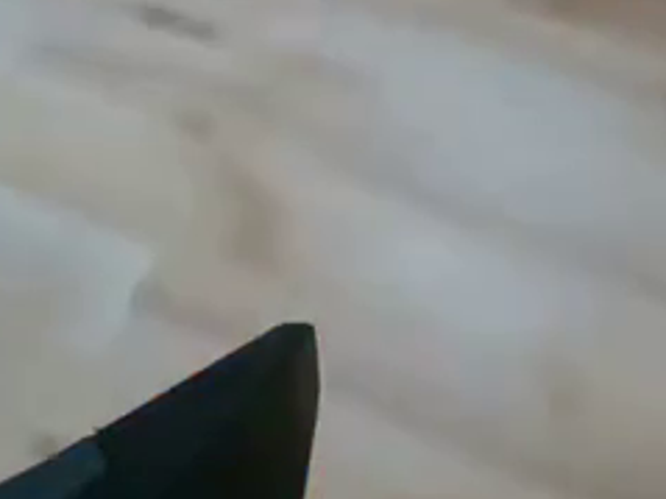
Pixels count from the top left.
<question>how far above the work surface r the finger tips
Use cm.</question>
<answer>~18.7 centimeters</answer>
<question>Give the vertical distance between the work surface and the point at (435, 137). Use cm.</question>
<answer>~0.0 centimeters</answer>
